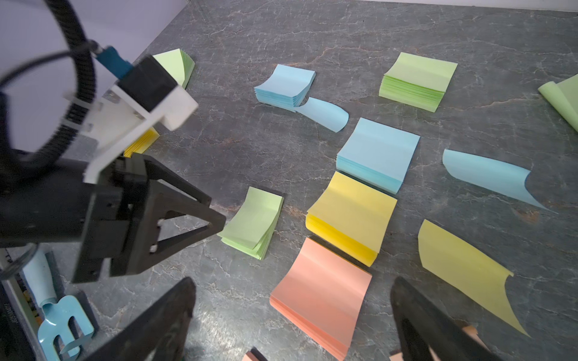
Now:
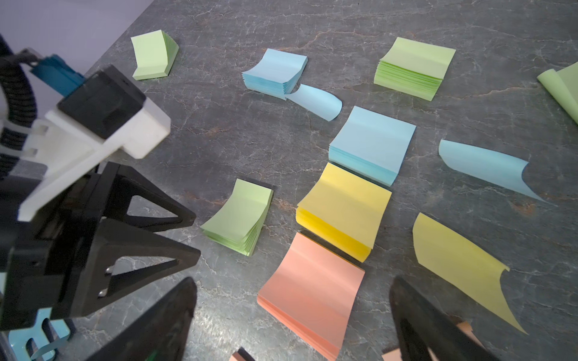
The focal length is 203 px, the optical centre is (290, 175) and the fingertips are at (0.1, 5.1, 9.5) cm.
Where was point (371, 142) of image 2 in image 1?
[376, 152]
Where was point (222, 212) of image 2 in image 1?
[235, 218]
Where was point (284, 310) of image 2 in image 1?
[296, 311]
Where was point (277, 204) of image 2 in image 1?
[287, 211]
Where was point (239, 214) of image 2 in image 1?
[252, 220]
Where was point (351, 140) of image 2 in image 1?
[357, 150]
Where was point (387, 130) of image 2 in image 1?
[392, 140]
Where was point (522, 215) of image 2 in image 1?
[525, 223]
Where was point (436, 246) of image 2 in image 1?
[442, 252]
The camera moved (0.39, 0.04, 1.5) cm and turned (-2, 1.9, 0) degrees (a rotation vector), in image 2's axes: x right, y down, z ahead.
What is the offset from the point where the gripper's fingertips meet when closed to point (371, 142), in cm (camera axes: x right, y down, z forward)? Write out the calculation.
Same point in image 1: (376, 152)
Lens distortion: small
Corrected for the turn = (376, 152) rotated by (2, -1.9, 0) degrees = (369, 145)
Disparity in y = 145 - 142 = 3 px, too small to triangulate
Estimated depth: about 23.5 cm
Right of the camera: about 9.4 cm
Down from the camera: about -3.5 cm
Offset = (right, down, depth) - fingertips = (9.4, -3.5, 23.5) - (0.1, 5.1, 9.5) = (9.3, -8.6, 14.0) cm
Would the fingertips close on that exact spot? no
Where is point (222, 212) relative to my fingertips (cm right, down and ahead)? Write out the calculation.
Same point in image 1: (235, 218)
Lens distortion: small
Corrected for the turn = (235, 218) rotated by (2, -1.9, 0) degrees = (228, 211)
Disparity in x = 228 - 222 = 6 px, too small to triangulate
Estimated depth: about 25.4 cm
Right of the camera: about -8.6 cm
Down from the camera: about 4.3 cm
Offset = (right, down, depth) - fingertips = (-8.6, 4.3, 25.4) - (0.1, 5.1, 9.5) = (-8.7, -0.8, 15.9) cm
Would the fingertips close on that exact spot? no
